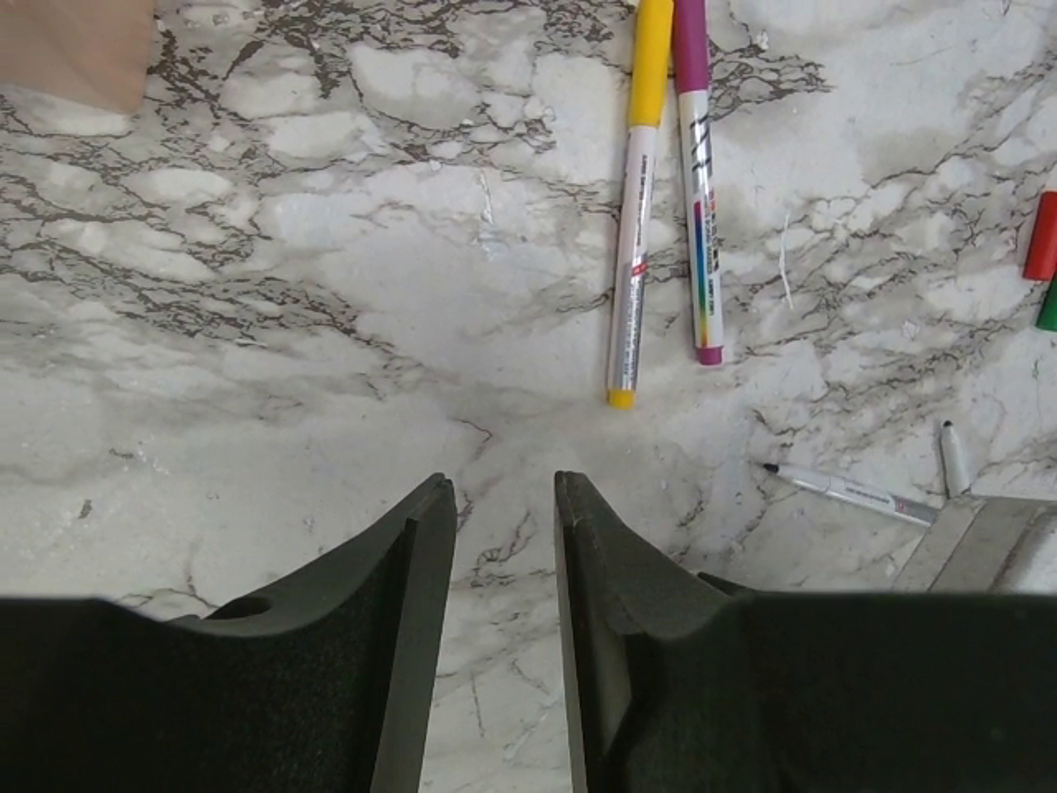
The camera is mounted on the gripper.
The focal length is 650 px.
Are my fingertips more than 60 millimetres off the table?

yes

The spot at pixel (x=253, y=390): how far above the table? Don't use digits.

zero millimetres

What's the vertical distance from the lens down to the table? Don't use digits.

two hundred seventeen millimetres

